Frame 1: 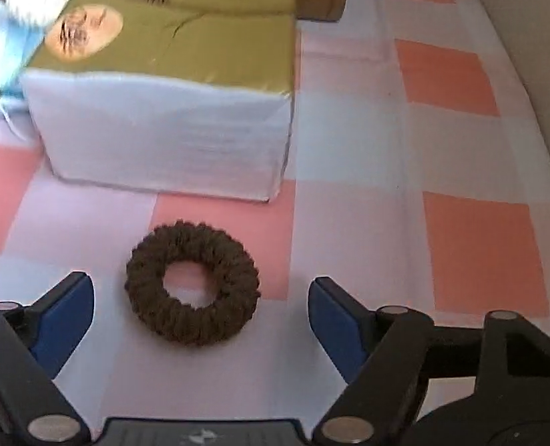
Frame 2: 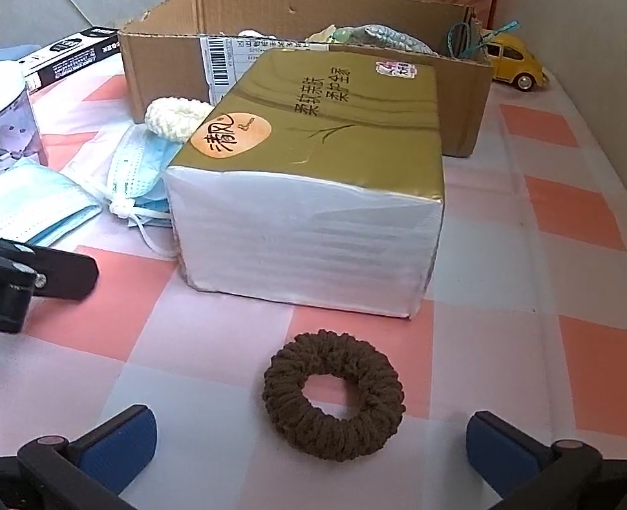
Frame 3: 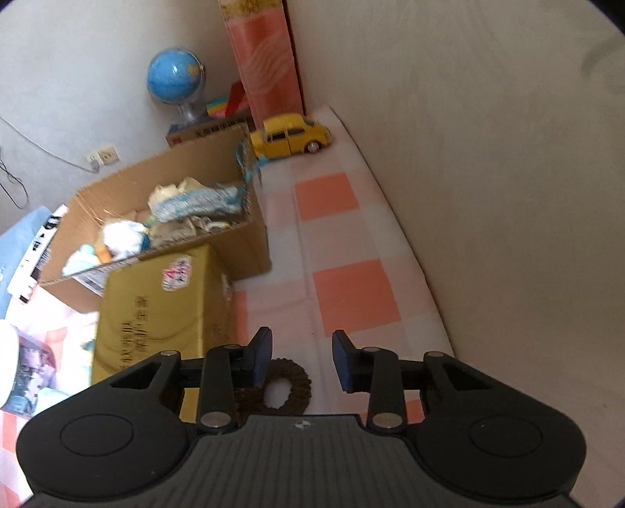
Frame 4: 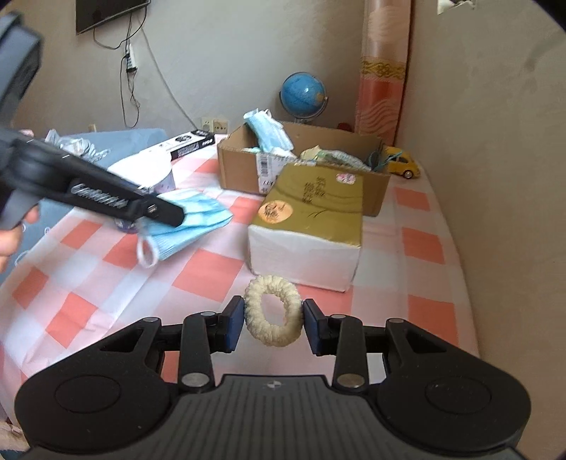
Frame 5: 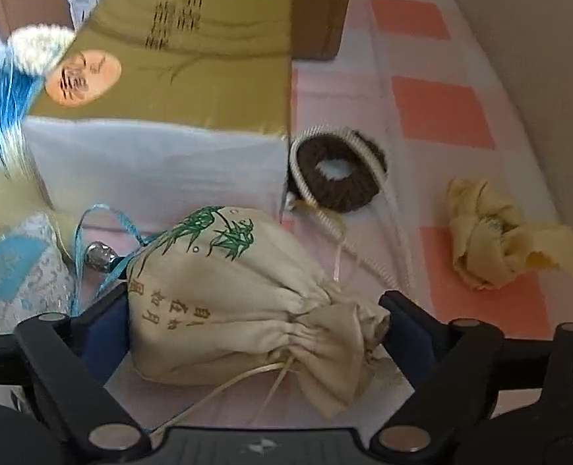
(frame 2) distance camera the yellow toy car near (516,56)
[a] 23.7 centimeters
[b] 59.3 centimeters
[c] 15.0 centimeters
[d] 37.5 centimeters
d
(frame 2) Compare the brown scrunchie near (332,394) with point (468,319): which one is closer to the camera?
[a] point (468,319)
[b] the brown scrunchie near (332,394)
b
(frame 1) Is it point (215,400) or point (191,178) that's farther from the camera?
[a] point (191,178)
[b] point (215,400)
a
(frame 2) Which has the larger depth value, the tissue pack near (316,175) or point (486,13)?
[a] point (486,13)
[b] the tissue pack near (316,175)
a
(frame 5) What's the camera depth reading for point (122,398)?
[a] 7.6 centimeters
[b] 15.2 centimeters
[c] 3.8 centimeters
b
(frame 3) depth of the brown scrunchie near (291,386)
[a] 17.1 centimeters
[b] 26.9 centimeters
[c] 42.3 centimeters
a
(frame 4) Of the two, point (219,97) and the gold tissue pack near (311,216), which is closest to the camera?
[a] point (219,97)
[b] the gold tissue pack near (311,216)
b
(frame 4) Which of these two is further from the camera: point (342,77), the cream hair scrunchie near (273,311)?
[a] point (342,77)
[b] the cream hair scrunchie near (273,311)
a
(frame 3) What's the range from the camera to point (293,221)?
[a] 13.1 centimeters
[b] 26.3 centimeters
b
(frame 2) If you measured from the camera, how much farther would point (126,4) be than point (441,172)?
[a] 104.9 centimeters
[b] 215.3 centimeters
a
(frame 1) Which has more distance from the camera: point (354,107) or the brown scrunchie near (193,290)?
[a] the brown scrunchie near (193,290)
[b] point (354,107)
b
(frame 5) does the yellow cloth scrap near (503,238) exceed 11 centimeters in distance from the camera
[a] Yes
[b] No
a
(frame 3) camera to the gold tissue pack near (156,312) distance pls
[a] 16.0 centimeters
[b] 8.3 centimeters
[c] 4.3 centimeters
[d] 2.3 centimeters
a
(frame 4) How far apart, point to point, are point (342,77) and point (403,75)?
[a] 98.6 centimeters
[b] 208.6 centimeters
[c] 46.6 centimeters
c
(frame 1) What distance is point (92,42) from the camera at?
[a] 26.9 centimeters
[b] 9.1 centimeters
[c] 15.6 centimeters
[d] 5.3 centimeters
c
